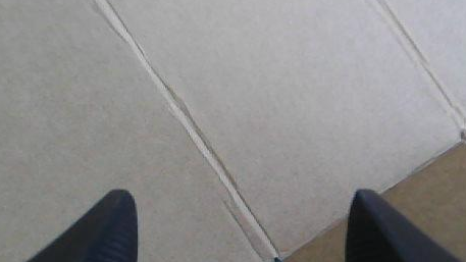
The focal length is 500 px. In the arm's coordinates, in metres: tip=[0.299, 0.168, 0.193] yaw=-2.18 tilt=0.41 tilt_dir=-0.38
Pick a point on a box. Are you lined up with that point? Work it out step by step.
Box: pixel (215, 25)
Spot straight below the gripper: (258, 173)
Offset right in the image: about -0.020 m
Offset up in the image: about 0.065 m
Image right, in the arm's axes = (cos(yaw), sin(yaw)) = (cos(-2.18), sin(-2.18)) = (-0.572, -0.820)
Image up, in the arm's axes = (-sin(yaw), cos(yaw)) = (0.820, -0.572)
Move = offset right * image right + offset up * image up = -0.020 * (-0.572, -0.820) + 0.065 * (0.820, -0.572) = (0.065, -0.021) m
Goal = tip + move = (0.299, 0.168) + (0.065, -0.021) = (0.364, 0.147) m
Distance to move = sqrt(0.065^2 + (-0.021)^2) = 0.068 m
Lined up (within 0.02 m)? 0.068 >= 0.02, so no
